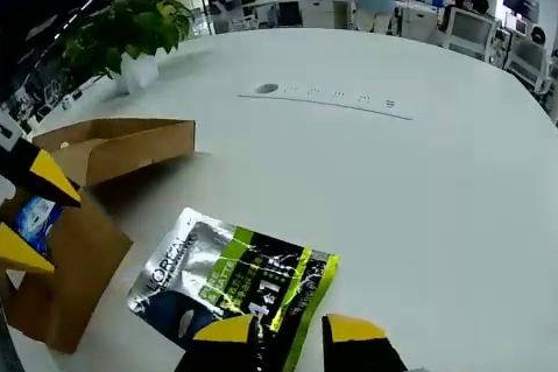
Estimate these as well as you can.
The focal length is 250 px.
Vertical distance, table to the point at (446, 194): 0.000 m.
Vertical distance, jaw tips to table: 0.048 m.
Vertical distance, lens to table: 0.183 m.
